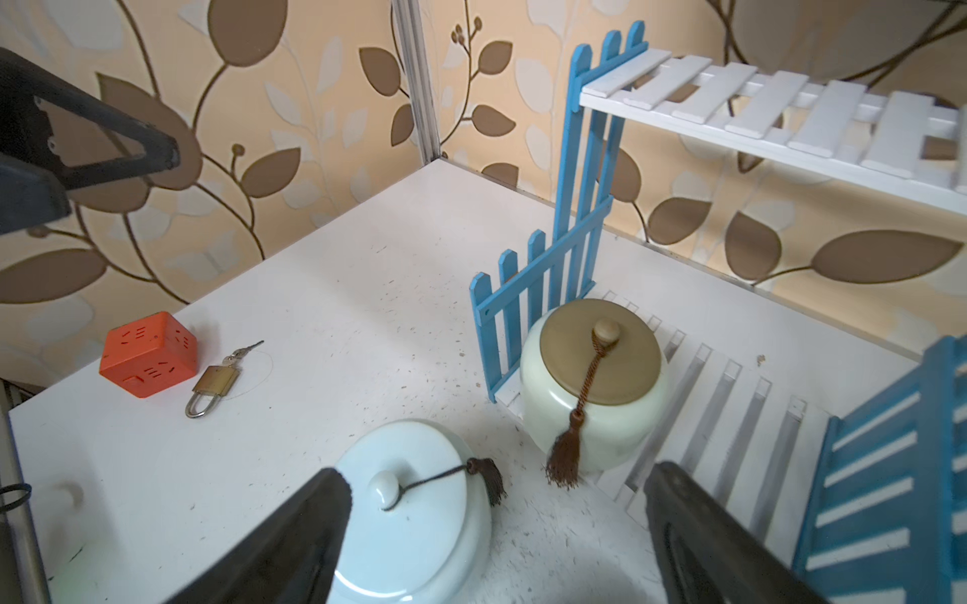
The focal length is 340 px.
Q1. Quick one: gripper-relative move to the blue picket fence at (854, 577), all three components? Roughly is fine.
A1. Right by 235 mm, down by 165 mm and forward by 60 mm.

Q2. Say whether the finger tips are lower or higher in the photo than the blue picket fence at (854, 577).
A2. Higher.

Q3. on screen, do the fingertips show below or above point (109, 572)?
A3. Above.

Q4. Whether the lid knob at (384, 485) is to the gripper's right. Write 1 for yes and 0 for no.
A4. 0

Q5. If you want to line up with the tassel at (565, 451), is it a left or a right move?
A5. Right.

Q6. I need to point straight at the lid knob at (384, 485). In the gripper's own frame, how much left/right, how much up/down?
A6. Left by 70 mm and down by 113 mm.

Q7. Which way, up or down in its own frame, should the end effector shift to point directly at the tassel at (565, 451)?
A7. Down.

